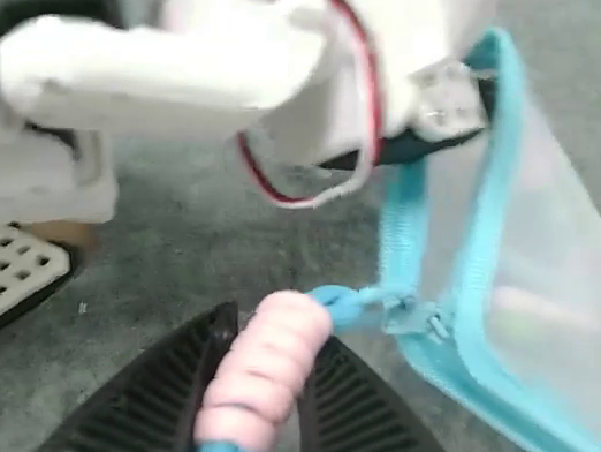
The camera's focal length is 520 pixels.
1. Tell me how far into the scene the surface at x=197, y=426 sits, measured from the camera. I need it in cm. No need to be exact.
Approx. 9 cm
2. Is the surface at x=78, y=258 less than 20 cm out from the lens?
No
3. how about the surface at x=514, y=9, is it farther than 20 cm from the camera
Yes
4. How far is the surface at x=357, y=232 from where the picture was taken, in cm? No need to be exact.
Approx. 29 cm
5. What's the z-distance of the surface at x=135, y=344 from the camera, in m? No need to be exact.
Approx. 0.24 m
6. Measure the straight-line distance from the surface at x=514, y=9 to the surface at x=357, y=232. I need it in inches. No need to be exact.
Approx. 8 in
